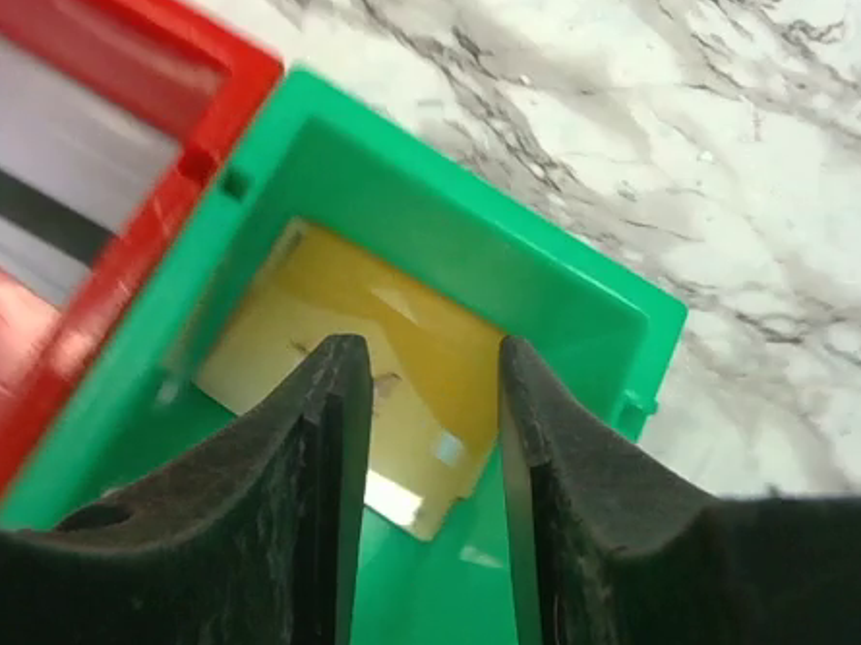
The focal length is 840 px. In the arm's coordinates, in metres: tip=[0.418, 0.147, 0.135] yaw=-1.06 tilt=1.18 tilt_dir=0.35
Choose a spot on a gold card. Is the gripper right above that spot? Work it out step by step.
Gold card: at (327, 289)
Spot straight below the gripper: (311, 412)
Error right in the picture ~ 0.003 m
Error up in the picture ~ 0.037 m
Picture right, in the arm's axes = (cos(yaw), sin(yaw)) = (cos(-1.06), sin(-1.06)) = (0.489, -0.872)
Picture up, in the arm's axes = (-sin(yaw), cos(yaw)) = (0.872, 0.489)
Move = error right * picture right + error up * picture up = 0.003 * (0.489, -0.872) + 0.037 * (0.872, 0.489) = (0.034, 0.015) m
Goal = tip + move = (0.418, 0.147) + (0.034, 0.015) = (0.452, 0.162) m
Distance to move = sqrt(0.034**2 + 0.015**2) = 0.037 m
Lined up (within 0.02 m)? 0.037 >= 0.02, so no
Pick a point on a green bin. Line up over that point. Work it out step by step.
Green bin: at (327, 165)
Spot straight below the gripper: (311, 412)
Error right in the picture ~ -0.008 m
Error up in the picture ~ 0.058 m
Picture right, in the arm's axes = (cos(yaw), sin(yaw)) = (cos(-1.06), sin(-1.06)) = (0.489, -0.872)
Picture up, in the arm's axes = (-sin(yaw), cos(yaw)) = (0.872, 0.489)
Move = error right * picture right + error up * picture up = -0.008 * (0.489, -0.872) + 0.058 * (0.872, 0.489) = (0.047, 0.035) m
Goal = tip + move = (0.418, 0.147) + (0.047, 0.035) = (0.465, 0.182) m
Distance to move = sqrt(0.047**2 + 0.035**2) = 0.059 m
Already lined up (within 0.02 m)? 0.059 >= 0.02, so no
